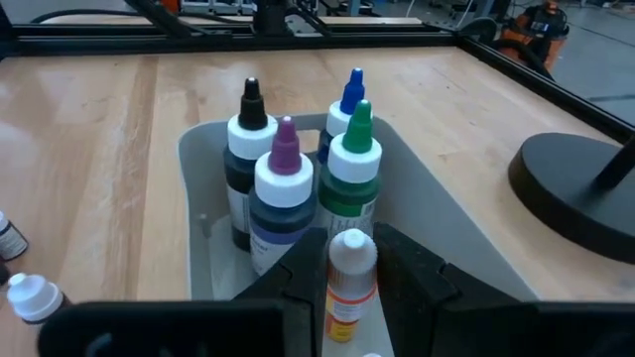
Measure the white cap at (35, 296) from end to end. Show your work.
Actual size ~ 2.2 cm
Edge pixels: (32, 320), (38, 275)
Size in pixels = sqrt((38 - 32)**2 + (320 - 275)**2) = 45 px
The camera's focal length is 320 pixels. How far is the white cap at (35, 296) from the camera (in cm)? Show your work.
Distance from the camera = focal length * actual size / size in pixels = 320 * 2.2 / 45 = 15.6 cm
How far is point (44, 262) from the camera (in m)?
0.21
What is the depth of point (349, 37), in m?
0.55
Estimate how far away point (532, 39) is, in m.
2.35
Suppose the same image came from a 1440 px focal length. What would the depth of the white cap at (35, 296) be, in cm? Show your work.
Distance from the camera = focal length * actual size / size in pixels = 1440 * 2.2 / 45 = 70.4 cm
